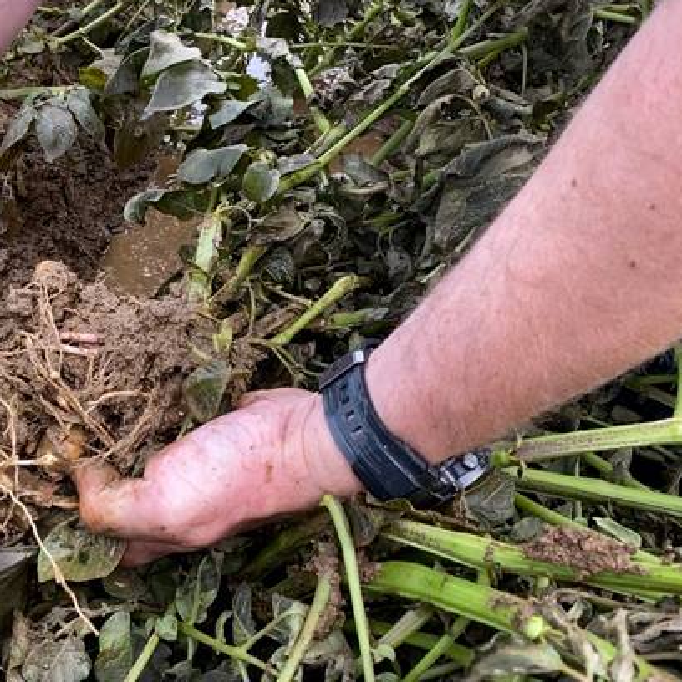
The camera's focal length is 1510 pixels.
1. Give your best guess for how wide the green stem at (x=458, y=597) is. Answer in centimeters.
approx. 1.6cm
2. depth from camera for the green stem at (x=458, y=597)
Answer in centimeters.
approx. 67.3cm
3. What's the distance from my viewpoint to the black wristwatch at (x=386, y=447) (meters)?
approx. 0.667m
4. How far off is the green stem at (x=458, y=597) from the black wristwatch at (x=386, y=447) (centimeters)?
approx. 7.6cm
